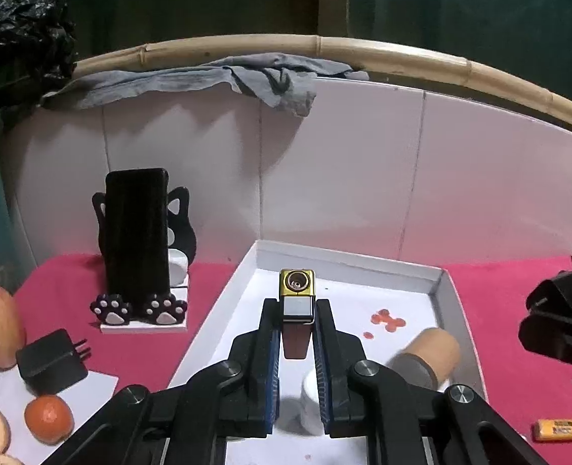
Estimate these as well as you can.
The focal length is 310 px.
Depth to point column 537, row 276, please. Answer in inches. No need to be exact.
Estimated at 16 inches.

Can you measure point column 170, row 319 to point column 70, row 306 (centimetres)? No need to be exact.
About 15 centimetres, straight-line.

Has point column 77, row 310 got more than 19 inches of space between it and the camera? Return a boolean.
False

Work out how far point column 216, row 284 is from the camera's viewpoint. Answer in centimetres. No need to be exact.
Estimated at 38 centimetres.

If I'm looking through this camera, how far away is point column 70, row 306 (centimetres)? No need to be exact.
The depth is 31 centimetres.

